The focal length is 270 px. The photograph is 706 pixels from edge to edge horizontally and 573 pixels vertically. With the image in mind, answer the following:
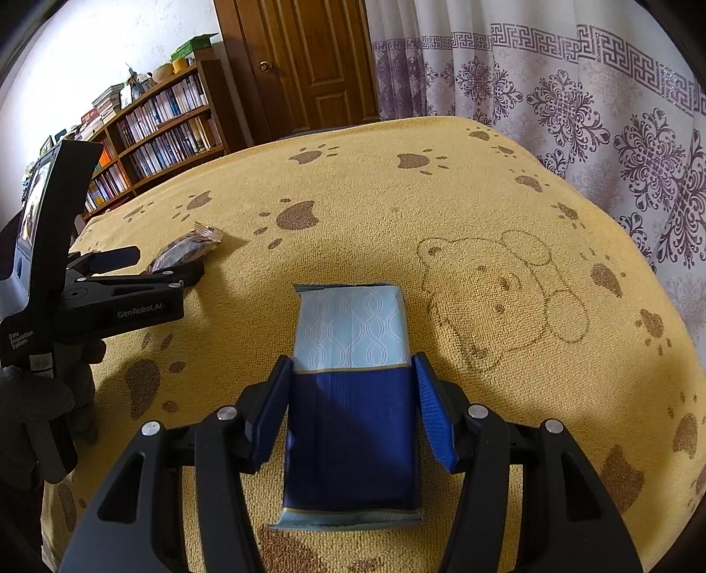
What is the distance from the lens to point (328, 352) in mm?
115

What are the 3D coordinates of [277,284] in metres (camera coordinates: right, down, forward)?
(-0.047, -0.003, 0.171)

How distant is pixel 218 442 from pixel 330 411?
4.8 cm

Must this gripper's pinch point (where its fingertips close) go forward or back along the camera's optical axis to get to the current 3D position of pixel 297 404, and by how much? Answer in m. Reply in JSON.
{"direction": "back", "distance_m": 0.028}

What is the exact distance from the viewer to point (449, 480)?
3.36 inches

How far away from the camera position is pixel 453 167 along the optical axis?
0.805ft

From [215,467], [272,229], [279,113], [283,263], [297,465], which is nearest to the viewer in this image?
[215,467]

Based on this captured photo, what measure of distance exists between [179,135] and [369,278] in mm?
1677

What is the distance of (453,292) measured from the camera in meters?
0.146

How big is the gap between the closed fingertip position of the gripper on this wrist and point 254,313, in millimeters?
70

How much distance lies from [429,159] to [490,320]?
0.675ft

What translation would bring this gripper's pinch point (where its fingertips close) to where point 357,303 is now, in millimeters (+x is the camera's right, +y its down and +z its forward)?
(2, -30, 2)

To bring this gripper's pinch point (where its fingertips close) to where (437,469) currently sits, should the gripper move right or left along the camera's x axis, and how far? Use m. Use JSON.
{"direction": "right", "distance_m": 0.034}

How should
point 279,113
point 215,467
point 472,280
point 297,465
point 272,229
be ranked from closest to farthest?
1. point 215,467
2. point 297,465
3. point 472,280
4. point 272,229
5. point 279,113

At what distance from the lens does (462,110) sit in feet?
1.920

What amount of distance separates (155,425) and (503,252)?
20.3 cm

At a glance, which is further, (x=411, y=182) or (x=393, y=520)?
(x=411, y=182)

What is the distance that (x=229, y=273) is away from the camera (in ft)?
0.613

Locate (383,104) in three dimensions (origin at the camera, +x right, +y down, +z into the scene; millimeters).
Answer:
(154, -876, 1057)

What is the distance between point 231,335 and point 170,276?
0.182ft

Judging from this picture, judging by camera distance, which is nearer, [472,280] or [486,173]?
[472,280]

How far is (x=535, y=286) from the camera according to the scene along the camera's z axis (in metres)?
0.139

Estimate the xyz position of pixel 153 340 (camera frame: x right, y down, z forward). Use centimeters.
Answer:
(-14.3, 3.7, 15.6)

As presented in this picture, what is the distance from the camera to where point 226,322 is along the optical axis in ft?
0.514

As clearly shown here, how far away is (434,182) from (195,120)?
151.9 cm

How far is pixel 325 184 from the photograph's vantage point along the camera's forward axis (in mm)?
250

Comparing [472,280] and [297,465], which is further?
[472,280]
